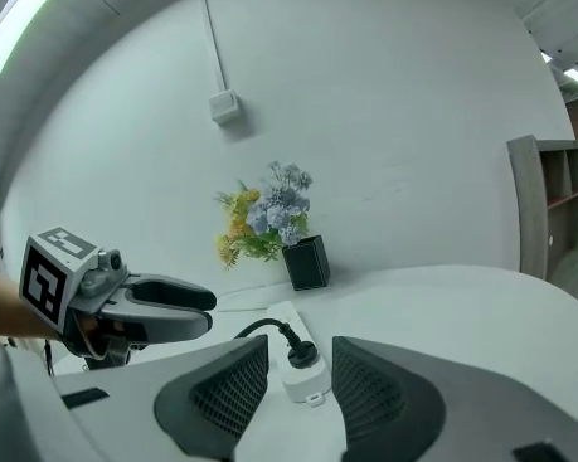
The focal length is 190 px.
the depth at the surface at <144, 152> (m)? About 0.603 m.
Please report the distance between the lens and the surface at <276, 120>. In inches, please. 21.9 in from the camera.
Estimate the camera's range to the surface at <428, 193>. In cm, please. 53.5 cm or so.
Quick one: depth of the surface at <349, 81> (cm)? The camera is 52.2 cm from the surface at <349, 81>.
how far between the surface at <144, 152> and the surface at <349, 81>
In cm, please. Around 77.4 cm, point to point.
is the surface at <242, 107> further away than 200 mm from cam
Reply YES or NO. YES.
